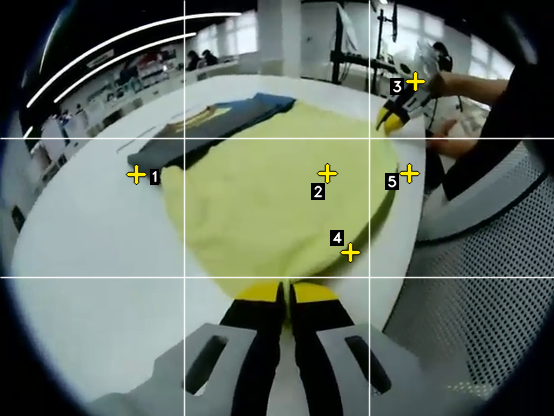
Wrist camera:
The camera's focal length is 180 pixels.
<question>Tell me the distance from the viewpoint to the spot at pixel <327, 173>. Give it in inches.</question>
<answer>7.9 inches</answer>
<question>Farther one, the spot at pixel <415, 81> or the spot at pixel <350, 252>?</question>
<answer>the spot at pixel <415, 81></answer>
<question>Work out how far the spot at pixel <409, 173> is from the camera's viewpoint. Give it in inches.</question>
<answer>8.4 inches</answer>
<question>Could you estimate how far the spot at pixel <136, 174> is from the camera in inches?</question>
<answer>8.6 inches</answer>
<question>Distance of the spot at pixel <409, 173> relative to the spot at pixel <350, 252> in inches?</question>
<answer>6.5 inches</answer>
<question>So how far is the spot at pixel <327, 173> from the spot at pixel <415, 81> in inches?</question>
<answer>9.8 inches</answer>
